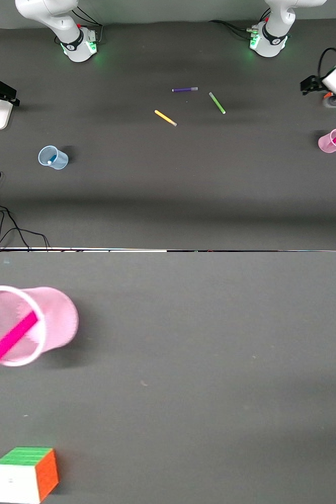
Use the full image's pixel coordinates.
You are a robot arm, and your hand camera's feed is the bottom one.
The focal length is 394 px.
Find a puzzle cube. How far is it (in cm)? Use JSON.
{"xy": [25, 476], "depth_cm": 53.8}
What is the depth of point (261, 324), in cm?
51.2
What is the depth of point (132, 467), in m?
0.586
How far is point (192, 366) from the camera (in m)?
0.535
